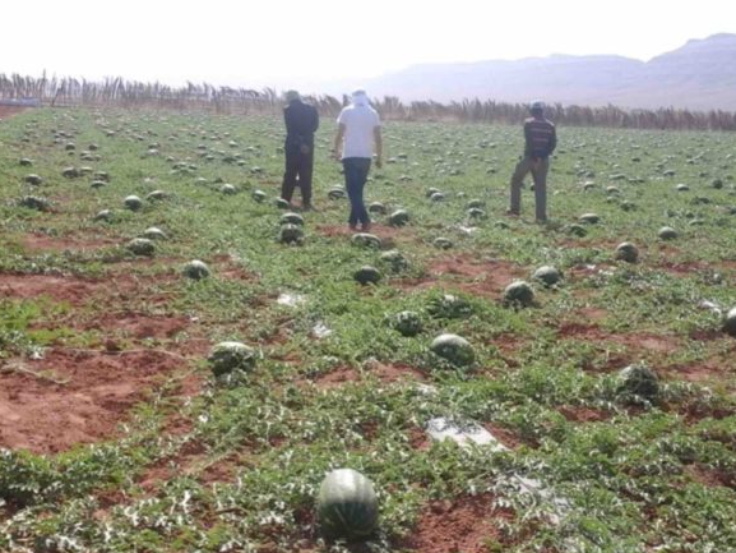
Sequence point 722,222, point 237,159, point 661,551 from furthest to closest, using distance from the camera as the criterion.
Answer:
point 237,159 > point 722,222 > point 661,551

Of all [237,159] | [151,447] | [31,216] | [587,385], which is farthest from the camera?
[237,159]

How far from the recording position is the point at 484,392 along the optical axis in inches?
246

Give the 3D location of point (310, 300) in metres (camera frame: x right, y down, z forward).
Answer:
(-0.60, 0.25, 8.64)

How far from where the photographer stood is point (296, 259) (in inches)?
420

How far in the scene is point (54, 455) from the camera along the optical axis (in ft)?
16.4

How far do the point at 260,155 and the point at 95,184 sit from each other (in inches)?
398

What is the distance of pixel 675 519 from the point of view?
15.2 feet

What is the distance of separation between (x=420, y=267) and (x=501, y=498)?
5886 millimetres

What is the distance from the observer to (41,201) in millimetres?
13378

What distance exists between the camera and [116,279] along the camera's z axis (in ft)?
30.4

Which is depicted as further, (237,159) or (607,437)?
(237,159)

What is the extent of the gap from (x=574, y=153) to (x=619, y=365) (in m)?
26.0

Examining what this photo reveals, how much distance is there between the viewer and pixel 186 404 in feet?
19.4

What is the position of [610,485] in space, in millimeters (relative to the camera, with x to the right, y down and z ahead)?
(1436, 1240, 4928)

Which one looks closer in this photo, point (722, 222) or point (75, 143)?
point (722, 222)

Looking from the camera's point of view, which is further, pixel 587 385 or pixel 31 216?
pixel 31 216

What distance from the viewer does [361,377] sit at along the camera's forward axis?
650 centimetres

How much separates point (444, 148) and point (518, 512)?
94.1 feet

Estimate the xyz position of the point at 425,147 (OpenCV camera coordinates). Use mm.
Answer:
(2263, -5081, 32735)

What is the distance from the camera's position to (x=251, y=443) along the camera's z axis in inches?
210

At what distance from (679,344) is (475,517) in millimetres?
4026

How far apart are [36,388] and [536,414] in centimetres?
362
